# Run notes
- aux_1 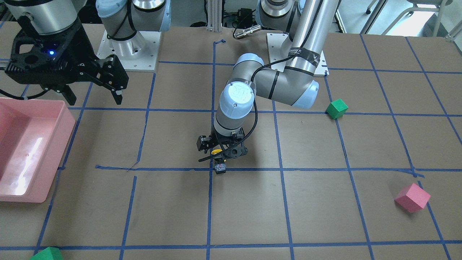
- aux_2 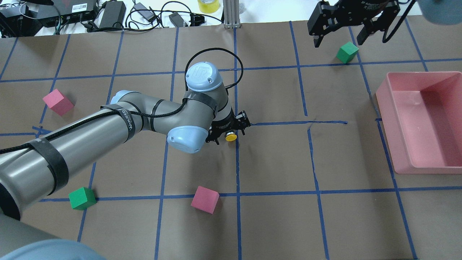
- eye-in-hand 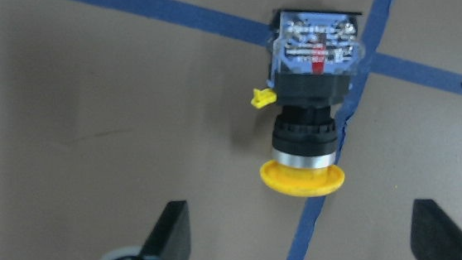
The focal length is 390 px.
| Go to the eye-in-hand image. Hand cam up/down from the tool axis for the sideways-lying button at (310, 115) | up |
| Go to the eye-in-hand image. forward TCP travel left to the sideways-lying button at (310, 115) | 1.4 cm |
